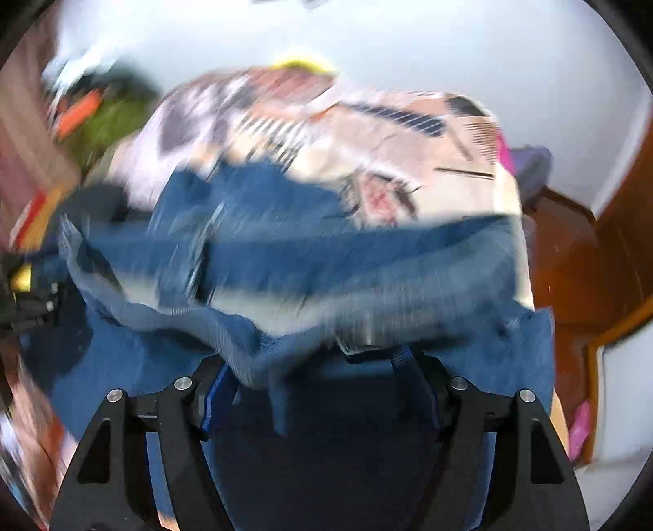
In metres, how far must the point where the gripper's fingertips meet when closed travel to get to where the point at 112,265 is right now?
0.170

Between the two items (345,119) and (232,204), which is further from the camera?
(345,119)

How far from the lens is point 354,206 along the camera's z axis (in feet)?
0.901

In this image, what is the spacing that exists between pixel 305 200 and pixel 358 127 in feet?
0.889

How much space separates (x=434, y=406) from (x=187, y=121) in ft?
1.676

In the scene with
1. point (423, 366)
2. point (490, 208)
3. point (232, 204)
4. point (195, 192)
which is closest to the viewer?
point (423, 366)

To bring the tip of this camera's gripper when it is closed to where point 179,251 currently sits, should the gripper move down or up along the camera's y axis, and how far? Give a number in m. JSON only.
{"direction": "up", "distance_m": 0.049}

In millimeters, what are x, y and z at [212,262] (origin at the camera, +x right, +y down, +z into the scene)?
(-68, -5, 150)

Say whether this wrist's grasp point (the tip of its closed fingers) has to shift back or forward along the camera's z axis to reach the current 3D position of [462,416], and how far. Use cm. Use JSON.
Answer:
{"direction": "back", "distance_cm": 7.5}

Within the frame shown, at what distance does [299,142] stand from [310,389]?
1.186 feet

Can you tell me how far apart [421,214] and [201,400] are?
341 millimetres

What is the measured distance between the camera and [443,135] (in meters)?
0.366

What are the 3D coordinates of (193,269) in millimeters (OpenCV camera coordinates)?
(-79, -1, 144)

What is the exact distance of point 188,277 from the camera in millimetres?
143

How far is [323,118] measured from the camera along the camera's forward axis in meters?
0.381

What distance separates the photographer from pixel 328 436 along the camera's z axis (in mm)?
113

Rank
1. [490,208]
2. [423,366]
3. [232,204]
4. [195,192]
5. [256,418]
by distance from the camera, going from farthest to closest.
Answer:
[490,208], [195,192], [232,204], [256,418], [423,366]

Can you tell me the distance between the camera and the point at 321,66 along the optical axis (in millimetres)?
874

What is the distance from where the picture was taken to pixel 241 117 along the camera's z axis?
0.376 m

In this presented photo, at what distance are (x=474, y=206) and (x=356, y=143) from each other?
0.718 ft

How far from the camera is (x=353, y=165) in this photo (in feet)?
1.177

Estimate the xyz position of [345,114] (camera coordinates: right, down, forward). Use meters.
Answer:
(0.045, -0.264, 0.366)

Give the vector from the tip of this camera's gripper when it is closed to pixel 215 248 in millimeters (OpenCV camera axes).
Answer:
(-67, -51, 22)

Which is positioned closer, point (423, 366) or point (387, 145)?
point (423, 366)

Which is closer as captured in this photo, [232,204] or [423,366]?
[423,366]

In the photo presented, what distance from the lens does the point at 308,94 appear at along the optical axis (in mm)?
408

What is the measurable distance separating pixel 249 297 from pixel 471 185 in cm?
40.7
